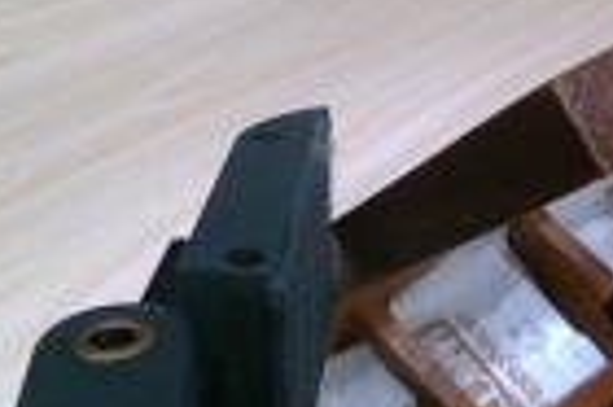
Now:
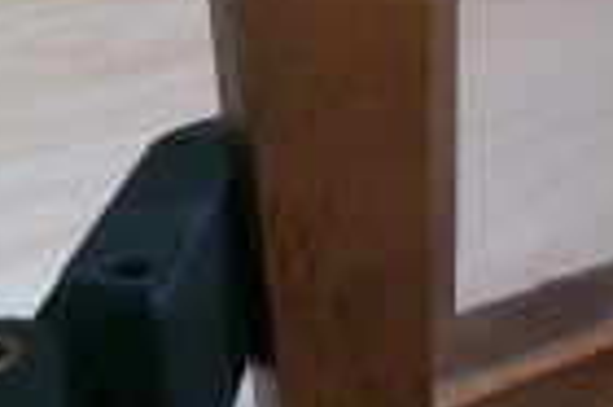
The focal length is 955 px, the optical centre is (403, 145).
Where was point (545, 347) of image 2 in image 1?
hidden
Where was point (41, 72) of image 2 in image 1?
out of view
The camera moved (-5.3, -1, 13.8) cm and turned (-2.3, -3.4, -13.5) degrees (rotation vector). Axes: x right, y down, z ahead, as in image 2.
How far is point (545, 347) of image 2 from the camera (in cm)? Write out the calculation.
Same point in image 1: hidden, so can't triangulate
Depth by eye ~ 10.0 cm
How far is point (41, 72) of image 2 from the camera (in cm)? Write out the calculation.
Same point in image 1: out of view, so can't triangulate
Depth by eye ~ 20.4 cm
